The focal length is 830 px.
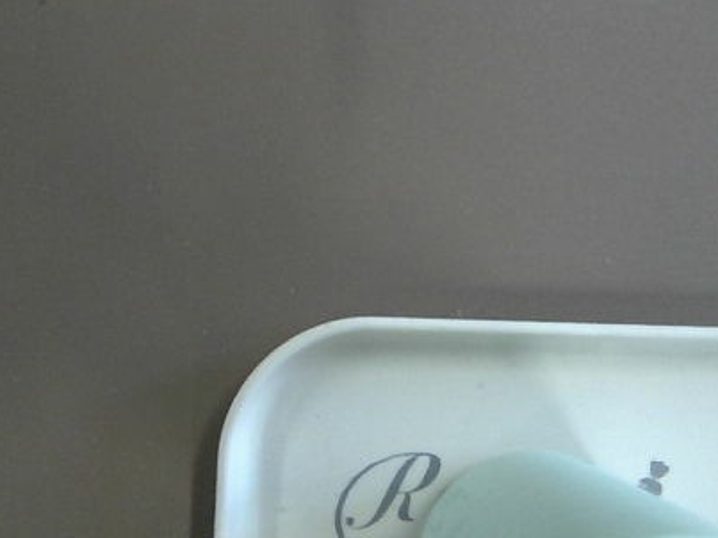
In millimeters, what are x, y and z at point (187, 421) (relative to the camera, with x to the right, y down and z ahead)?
(-44, 39, 215)

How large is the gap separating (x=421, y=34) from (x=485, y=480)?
11.9 centimetres

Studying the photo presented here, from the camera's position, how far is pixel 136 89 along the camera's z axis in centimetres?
20.9

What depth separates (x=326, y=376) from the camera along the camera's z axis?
0.217 meters

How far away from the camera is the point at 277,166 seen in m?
0.214

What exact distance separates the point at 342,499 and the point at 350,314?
0.049 m

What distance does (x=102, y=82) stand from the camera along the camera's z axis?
8.19 inches

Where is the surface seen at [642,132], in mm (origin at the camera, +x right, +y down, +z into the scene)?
(78, -37, 227)

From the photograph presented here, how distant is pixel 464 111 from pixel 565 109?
28mm

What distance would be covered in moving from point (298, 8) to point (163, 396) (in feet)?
0.348

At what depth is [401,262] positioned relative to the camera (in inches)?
8.65

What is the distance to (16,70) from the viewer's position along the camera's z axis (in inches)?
8.08

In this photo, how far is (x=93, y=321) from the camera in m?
0.211

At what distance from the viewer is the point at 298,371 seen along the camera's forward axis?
0.700ft

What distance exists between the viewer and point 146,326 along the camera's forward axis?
0.212 m

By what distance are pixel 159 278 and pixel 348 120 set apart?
64 millimetres

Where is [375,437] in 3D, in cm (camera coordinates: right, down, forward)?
(0.4, 4.5, 22.0)

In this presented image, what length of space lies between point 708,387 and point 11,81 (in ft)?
0.661
